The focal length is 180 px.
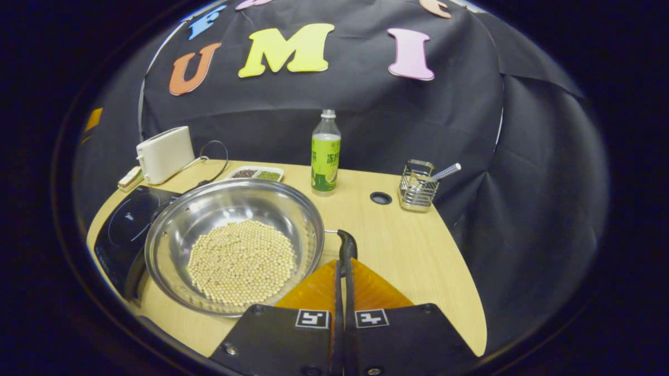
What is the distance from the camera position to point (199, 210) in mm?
249

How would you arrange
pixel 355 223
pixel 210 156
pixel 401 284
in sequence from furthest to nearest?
pixel 210 156, pixel 355 223, pixel 401 284

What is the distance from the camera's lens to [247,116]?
58.6cm

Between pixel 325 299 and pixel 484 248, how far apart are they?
2.696 ft

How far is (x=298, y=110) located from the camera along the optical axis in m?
0.580

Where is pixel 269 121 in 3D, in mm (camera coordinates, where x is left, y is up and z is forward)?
(243, 281, 599)

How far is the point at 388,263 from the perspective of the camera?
253 millimetres

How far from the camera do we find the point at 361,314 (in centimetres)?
6.3

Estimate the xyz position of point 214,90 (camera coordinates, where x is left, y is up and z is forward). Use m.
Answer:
(0.502, 0.462, 0.512)

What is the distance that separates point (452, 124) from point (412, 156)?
0.230 meters

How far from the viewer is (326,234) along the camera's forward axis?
1.017ft

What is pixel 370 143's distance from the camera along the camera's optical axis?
63.0 centimetres

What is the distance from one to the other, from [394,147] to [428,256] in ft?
1.589

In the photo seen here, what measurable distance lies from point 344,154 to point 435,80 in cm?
49.3

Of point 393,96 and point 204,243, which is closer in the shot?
point 204,243

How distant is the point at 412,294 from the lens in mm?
196

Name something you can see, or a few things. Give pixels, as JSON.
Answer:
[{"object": "induction cooktop", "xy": [124, 224]}]

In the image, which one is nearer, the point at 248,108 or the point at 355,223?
the point at 355,223
